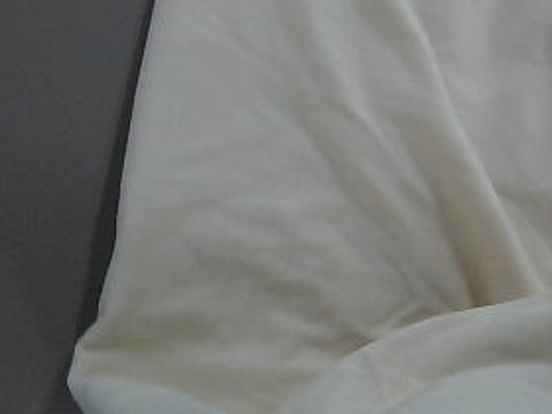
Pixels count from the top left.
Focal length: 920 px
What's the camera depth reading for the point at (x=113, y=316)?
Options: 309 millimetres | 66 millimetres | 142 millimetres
309 millimetres
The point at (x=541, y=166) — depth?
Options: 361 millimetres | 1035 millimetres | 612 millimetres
361 millimetres
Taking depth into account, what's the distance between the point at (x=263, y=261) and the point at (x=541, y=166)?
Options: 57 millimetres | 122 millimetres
122 millimetres
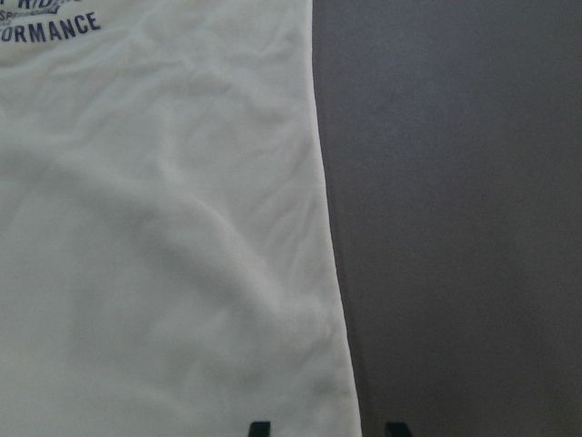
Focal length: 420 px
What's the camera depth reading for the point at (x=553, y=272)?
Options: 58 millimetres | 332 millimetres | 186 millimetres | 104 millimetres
186 millimetres
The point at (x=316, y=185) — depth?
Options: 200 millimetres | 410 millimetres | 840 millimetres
200 millimetres
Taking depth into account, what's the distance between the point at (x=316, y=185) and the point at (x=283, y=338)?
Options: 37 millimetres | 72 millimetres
72 millimetres
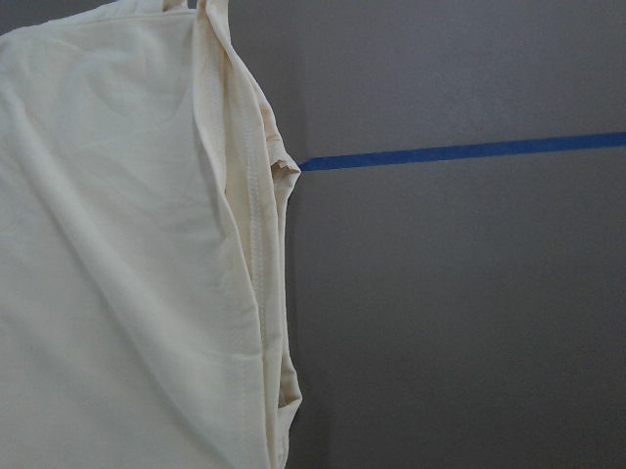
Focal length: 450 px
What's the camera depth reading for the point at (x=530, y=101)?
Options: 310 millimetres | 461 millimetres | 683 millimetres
310 millimetres
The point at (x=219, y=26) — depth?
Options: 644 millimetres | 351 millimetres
351 millimetres
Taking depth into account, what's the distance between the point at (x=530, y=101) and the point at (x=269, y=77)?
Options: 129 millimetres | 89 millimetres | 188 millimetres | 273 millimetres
188 millimetres
